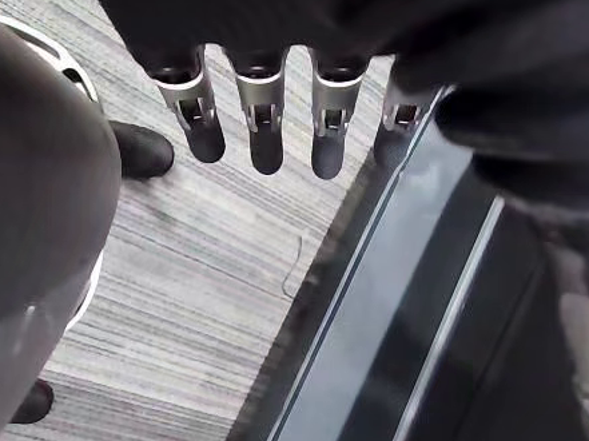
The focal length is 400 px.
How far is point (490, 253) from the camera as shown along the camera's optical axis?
2.066ft

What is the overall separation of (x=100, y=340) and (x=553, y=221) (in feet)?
2.02

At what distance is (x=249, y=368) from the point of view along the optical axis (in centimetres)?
64.2

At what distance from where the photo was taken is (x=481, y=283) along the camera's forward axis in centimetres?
62.7

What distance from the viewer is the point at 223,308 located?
62.5cm

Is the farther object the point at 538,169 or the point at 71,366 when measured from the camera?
the point at 71,366

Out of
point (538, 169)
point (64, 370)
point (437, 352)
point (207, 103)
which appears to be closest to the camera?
point (538, 169)

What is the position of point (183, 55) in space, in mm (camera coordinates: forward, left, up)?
(100, 25, 38)

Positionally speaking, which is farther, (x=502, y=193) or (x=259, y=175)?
(x=259, y=175)

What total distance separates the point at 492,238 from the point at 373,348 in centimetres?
26.0

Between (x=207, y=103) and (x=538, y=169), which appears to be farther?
(x=207, y=103)

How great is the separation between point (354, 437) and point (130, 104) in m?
0.56

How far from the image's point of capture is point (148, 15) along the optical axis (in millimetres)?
82

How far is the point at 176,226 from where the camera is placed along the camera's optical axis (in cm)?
59.9

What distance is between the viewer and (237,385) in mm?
637

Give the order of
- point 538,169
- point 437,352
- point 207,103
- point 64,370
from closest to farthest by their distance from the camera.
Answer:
point 538,169
point 207,103
point 64,370
point 437,352

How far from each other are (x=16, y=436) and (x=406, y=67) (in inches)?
26.84

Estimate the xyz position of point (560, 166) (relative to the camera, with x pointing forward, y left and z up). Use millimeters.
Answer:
(64, -42, 8)

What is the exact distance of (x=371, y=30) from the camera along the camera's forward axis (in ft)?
0.23

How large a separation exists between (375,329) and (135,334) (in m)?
0.35

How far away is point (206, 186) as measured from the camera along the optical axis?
61.1 cm

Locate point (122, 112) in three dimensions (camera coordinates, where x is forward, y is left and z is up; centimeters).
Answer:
(56.9, 22.6, 14.0)

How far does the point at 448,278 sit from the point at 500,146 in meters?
0.58
